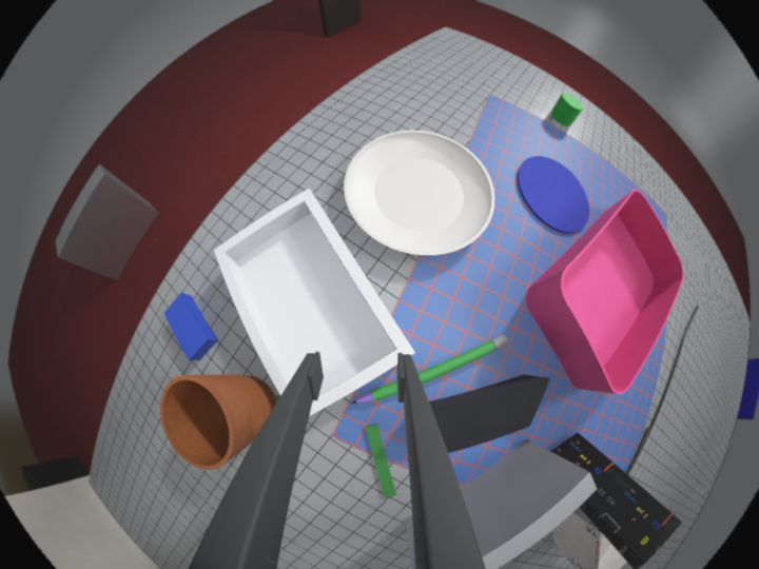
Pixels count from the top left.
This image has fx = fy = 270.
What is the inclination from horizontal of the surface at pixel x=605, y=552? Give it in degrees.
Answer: 1°
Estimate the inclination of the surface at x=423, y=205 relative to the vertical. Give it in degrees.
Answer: 90°
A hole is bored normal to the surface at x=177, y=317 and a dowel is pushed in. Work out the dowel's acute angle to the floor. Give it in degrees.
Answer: 90°
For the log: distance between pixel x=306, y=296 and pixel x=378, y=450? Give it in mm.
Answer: 139 mm
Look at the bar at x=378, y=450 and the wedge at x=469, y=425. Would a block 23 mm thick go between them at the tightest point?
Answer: Yes
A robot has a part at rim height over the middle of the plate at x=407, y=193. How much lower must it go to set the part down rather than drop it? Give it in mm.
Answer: 14 mm
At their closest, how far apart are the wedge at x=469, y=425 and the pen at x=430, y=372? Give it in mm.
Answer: 15 mm
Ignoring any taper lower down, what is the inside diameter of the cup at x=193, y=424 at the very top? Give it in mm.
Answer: 55 mm
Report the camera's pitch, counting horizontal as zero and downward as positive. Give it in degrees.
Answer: 77°
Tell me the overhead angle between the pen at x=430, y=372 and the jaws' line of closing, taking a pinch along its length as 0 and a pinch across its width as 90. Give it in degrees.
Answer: 21°
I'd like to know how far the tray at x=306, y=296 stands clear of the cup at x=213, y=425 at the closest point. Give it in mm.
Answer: 15 mm
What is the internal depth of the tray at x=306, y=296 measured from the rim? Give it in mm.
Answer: 23 mm
